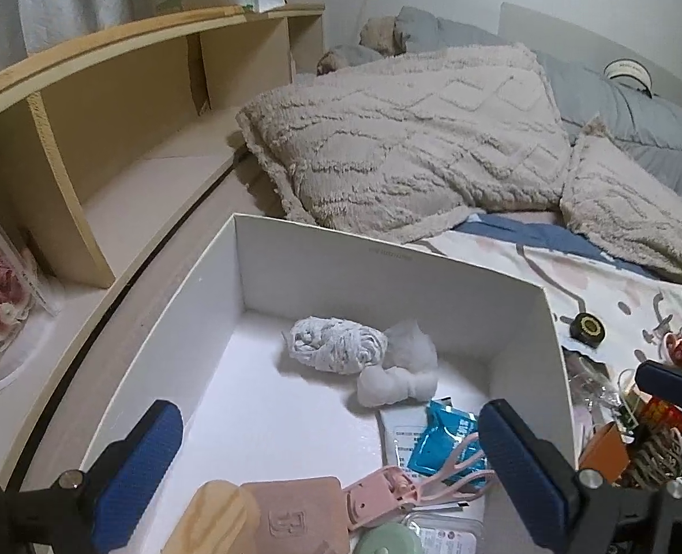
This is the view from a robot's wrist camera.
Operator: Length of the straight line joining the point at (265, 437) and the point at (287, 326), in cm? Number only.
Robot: 11.2
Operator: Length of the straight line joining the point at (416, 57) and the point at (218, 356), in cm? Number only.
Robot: 65.2
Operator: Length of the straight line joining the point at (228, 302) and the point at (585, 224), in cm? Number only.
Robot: 57.2
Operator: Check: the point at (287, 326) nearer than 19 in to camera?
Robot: yes
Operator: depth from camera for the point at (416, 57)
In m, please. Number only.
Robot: 0.605
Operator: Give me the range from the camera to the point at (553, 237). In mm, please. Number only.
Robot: 492
